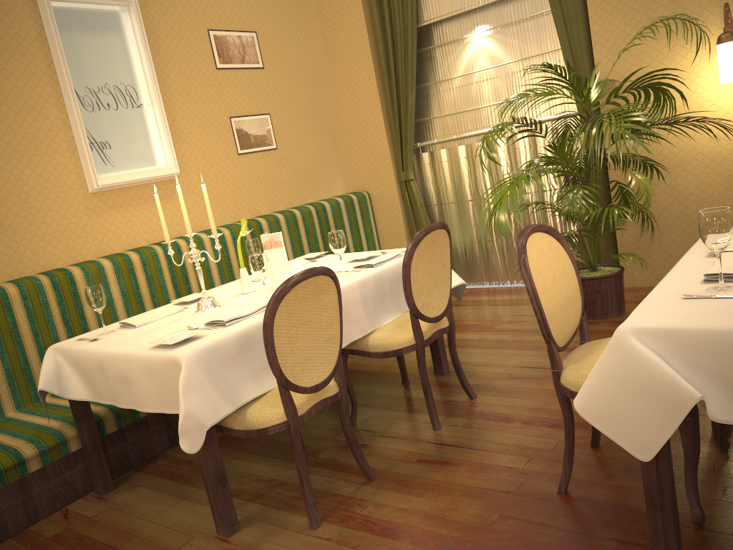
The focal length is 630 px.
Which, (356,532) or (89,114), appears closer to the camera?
(356,532)

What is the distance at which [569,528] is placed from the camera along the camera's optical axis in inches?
82.1

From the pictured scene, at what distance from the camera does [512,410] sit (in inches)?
120

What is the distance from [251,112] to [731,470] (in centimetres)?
410

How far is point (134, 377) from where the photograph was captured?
247cm

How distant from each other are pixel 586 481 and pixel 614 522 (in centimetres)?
27

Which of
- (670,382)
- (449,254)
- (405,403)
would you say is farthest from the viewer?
(405,403)

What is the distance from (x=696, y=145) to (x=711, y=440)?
2.49 m

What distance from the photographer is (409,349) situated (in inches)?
117

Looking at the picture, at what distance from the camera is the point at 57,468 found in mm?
2947

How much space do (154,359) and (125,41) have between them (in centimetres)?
283

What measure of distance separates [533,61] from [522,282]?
179 centimetres

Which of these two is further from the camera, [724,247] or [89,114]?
[89,114]

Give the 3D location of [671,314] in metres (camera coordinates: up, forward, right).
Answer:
(-0.10, 1.66, 0.80)

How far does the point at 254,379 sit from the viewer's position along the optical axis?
2.48 m

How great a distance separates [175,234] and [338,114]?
7.12ft

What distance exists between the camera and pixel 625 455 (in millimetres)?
2459

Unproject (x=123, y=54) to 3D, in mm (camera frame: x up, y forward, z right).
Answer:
(1484, 4279, -1638)

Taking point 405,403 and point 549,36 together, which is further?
point 549,36

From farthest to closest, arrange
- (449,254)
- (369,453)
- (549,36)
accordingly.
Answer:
(549,36), (449,254), (369,453)

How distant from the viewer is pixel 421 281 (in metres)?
2.95

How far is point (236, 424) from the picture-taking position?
7.90ft

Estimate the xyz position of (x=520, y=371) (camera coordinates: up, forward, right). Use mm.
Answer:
(-534, 3521, 852)
